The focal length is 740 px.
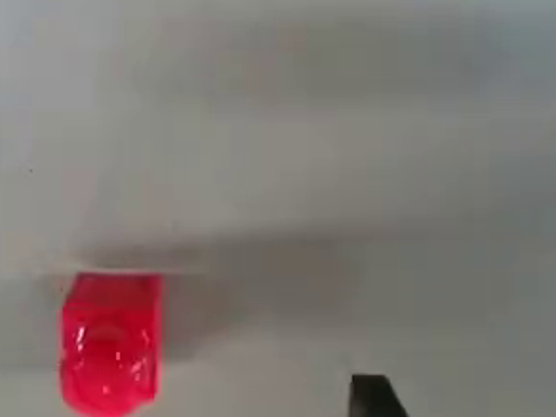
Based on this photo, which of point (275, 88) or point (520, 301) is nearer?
point (275, 88)

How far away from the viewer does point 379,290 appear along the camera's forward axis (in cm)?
26.6

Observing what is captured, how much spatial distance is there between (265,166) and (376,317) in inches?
2.62

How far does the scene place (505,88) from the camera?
0.255 m

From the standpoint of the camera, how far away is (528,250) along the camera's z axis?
26.9 cm

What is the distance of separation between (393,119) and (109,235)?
10.4cm

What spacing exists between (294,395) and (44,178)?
11.7 cm

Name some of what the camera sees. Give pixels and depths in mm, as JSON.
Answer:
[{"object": "loose red block", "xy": [113, 341], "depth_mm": 225}]

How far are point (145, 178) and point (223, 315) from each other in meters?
0.056

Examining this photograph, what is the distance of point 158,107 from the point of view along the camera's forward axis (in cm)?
24.3

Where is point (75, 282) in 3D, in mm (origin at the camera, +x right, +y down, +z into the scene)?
(-70, 26, 251)

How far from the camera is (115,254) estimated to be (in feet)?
0.826

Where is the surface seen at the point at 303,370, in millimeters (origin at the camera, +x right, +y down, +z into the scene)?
(8, 57, 269)

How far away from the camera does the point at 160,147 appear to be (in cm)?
24.6

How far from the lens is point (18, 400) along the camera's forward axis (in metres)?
0.258

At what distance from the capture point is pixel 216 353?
0.866 ft

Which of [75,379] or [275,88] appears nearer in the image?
[75,379]

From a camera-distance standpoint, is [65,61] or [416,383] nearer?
[65,61]
